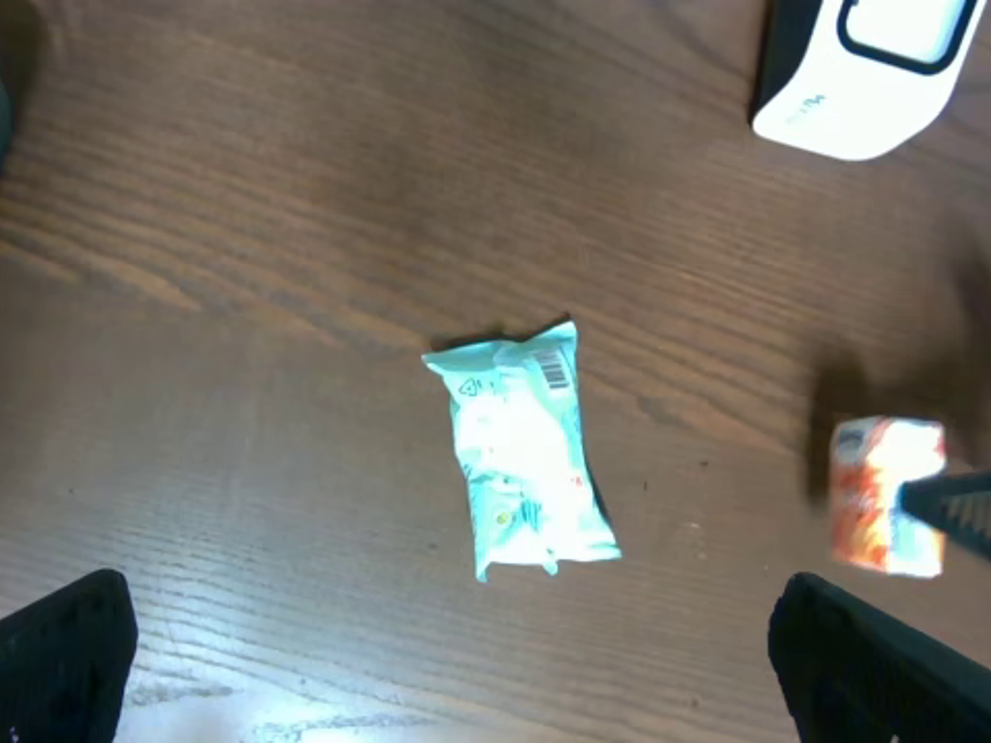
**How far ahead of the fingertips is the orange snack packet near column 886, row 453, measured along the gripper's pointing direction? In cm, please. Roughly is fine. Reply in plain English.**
Roughly 22 cm ahead of the tips.

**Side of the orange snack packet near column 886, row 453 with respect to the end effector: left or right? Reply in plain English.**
Right.

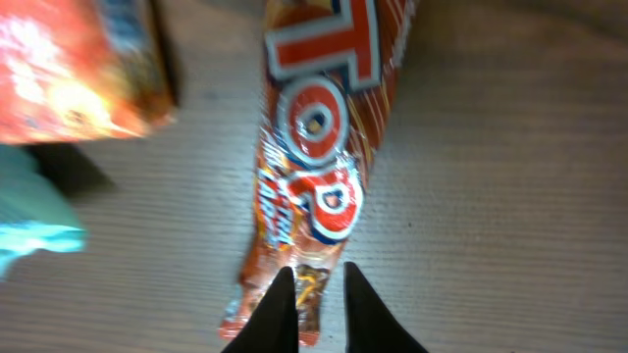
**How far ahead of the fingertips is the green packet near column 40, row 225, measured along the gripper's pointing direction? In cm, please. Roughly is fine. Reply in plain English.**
Roughly 3 cm ahead of the tips.

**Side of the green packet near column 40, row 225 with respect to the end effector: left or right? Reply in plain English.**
Left.

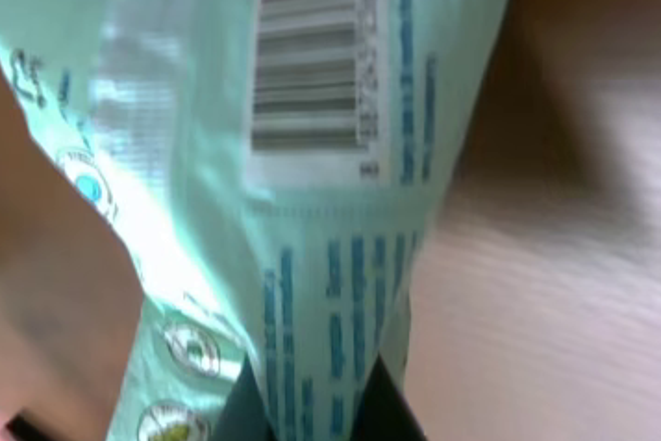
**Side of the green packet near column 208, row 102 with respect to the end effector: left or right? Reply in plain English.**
Left.

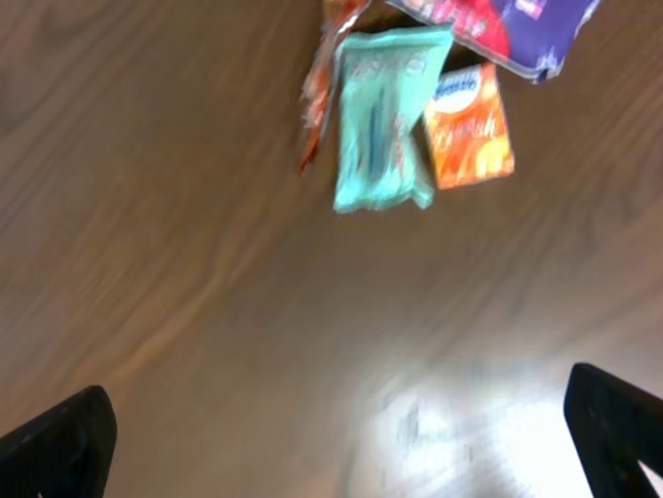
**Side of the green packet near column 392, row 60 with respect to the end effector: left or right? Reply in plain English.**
Right.

